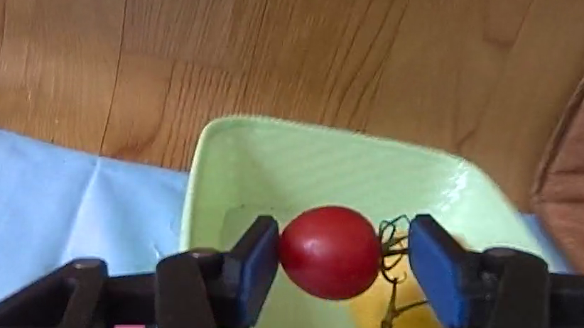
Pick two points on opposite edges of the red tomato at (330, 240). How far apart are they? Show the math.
Actual size: about 2.7 cm
Opposite edges: (330, 206), (330, 300)
Size in pixels = 300 - 206 = 94 px
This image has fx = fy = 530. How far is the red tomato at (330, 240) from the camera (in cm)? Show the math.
Distance from the camera = focal length * actual size / size in pixels = 530 * 2.7 / 94 = 15.2 cm
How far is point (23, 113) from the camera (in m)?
0.299
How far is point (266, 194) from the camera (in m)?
0.309
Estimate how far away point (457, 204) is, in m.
0.318
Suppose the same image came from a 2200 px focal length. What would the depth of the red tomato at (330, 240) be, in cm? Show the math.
Distance from the camera = focal length * actual size / size in pixels = 2200 * 2.7 / 94 = 63.2 cm
